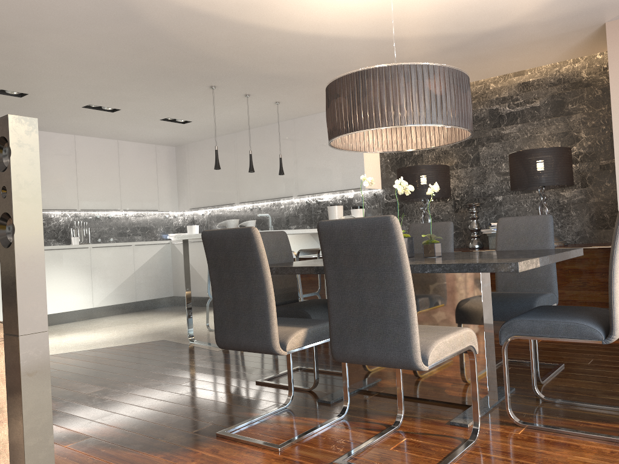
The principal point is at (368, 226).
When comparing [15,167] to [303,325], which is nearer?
[15,167]

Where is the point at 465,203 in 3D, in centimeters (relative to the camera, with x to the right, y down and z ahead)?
(111, -27, 606)

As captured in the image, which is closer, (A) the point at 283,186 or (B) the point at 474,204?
(B) the point at 474,204

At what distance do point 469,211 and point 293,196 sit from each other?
2.53m

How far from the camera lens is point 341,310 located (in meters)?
2.05

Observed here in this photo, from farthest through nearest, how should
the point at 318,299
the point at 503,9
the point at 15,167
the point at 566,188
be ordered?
the point at 566,188, the point at 503,9, the point at 318,299, the point at 15,167

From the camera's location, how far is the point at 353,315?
2.02 metres

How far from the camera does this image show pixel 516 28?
4309mm

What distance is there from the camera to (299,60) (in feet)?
15.7

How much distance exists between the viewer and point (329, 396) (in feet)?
9.70

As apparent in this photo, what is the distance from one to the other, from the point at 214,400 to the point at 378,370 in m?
0.97

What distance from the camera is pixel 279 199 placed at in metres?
7.29

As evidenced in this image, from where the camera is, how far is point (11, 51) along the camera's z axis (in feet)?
13.7

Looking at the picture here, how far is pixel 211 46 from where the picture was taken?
170 inches

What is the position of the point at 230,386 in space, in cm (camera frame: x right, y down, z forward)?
(-87, 100, 333)

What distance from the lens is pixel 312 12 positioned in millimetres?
3772

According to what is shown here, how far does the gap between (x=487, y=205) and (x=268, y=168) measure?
312cm

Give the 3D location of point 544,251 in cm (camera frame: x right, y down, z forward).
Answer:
(91, 13, 274)

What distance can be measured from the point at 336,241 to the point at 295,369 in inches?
75.7

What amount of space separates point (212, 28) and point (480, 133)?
3.16 m

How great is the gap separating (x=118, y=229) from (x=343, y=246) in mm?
7054

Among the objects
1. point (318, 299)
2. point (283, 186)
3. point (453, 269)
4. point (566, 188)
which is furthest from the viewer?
point (283, 186)

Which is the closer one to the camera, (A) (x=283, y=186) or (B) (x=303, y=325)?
(B) (x=303, y=325)
